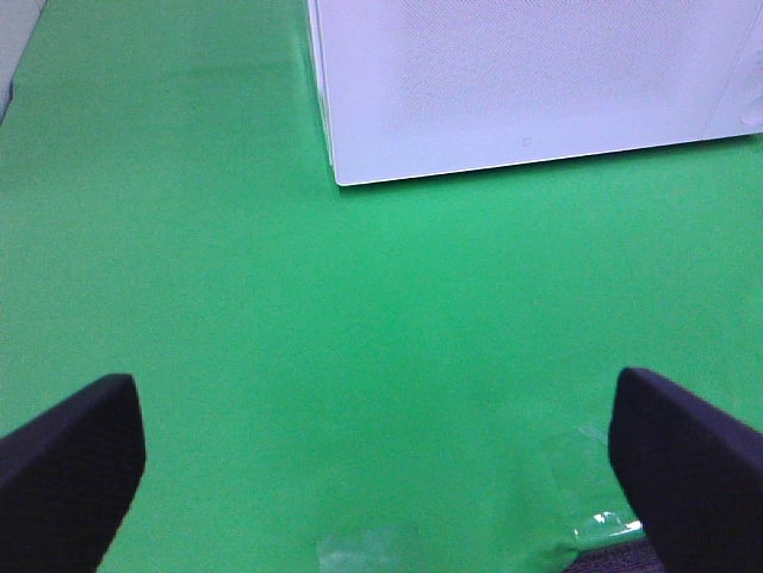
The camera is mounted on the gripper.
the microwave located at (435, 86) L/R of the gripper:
right
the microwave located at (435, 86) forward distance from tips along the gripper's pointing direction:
39.0 cm
